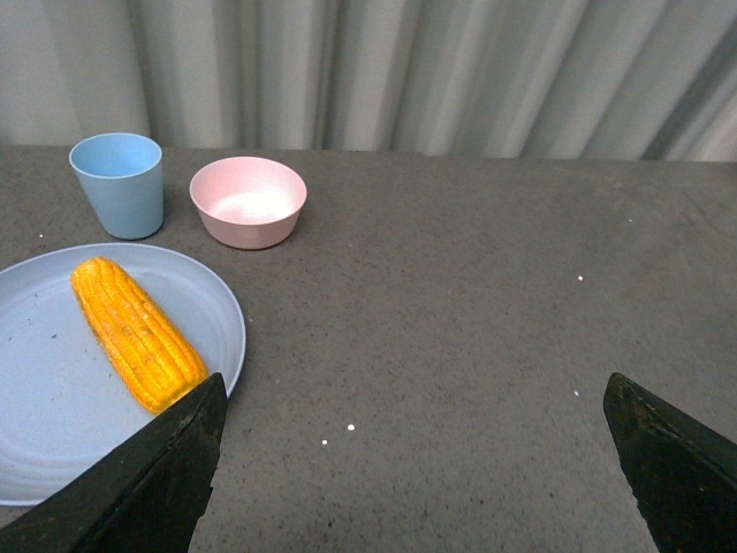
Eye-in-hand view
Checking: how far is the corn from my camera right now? The corn has a depth from the camera of 0.313 m.
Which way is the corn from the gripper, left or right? Measured against the claw, the corn lies left.
